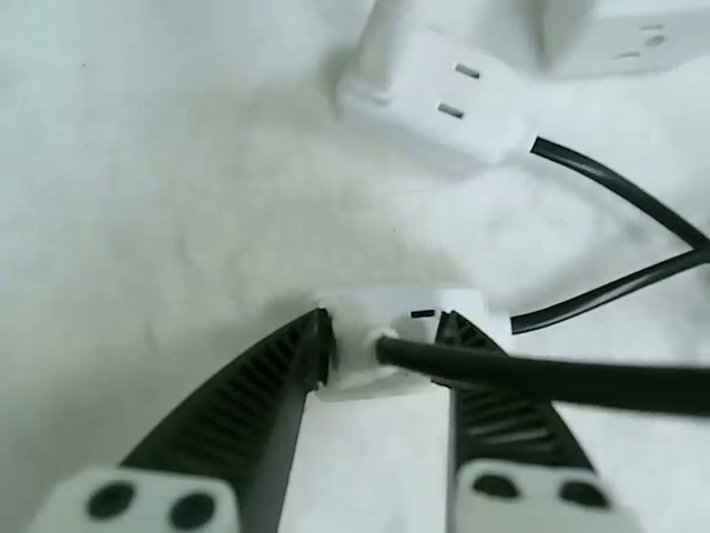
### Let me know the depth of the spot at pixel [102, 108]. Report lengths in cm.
15.3 centimeters

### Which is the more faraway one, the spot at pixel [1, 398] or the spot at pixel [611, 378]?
the spot at pixel [1, 398]

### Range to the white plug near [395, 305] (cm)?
13.4 centimeters

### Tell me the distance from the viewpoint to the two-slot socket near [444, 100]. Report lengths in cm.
13.6 centimeters

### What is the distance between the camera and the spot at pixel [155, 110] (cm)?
15.3 centimeters

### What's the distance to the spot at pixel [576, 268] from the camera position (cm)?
15.1 centimeters

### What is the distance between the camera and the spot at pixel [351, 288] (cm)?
13.7 centimeters

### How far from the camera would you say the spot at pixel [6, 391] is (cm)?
14.6 centimeters

